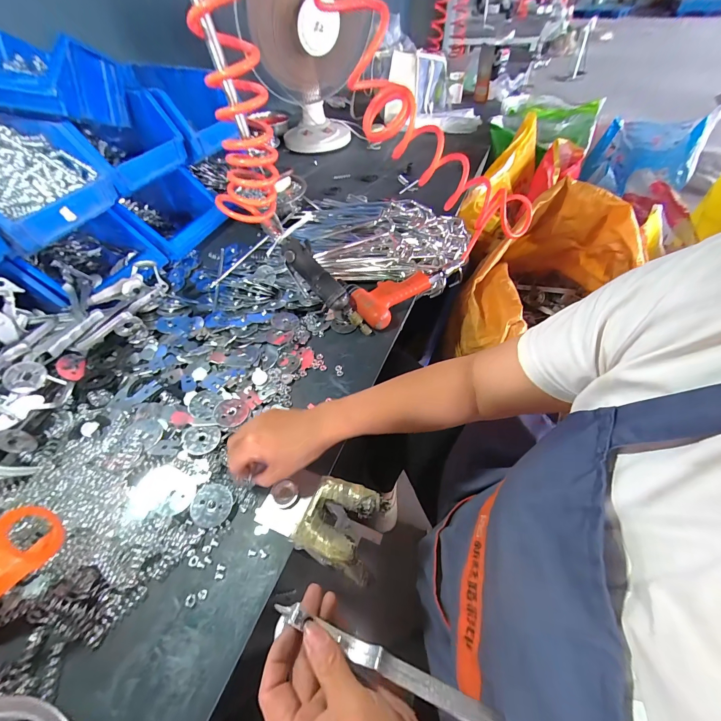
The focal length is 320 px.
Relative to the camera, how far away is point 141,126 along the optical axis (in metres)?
0.72

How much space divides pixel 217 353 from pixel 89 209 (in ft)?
1.19

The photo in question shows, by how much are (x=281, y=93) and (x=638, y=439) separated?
1372mm

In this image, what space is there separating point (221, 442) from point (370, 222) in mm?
507

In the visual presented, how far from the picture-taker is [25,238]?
50.1 centimetres

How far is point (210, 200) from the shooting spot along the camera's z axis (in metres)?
0.81

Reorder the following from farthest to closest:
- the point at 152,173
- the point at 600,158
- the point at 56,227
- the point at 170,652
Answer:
the point at 600,158, the point at 152,173, the point at 56,227, the point at 170,652

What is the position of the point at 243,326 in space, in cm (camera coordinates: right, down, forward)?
(-19.8, -5.7, 54.4)

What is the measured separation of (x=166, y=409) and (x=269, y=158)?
0.38 metres

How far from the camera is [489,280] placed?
0.68 meters

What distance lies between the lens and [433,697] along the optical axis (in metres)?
0.22

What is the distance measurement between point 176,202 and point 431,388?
2.778ft

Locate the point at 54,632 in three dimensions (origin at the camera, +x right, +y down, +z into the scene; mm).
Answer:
(-301, 267, 318)

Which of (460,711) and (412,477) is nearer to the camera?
(460,711)

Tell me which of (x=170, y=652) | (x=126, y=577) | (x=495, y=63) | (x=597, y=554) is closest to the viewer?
(x=597, y=554)

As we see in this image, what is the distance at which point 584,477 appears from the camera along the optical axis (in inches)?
8.57

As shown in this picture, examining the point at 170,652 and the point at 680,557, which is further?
the point at 170,652

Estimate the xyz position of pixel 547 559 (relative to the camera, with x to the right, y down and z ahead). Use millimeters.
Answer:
(129, 137, 223)

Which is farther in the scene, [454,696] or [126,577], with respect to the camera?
[126,577]

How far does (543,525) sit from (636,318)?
15.6 cm

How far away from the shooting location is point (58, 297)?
575mm

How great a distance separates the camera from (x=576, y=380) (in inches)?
10.27

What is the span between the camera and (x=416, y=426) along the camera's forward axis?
402 mm
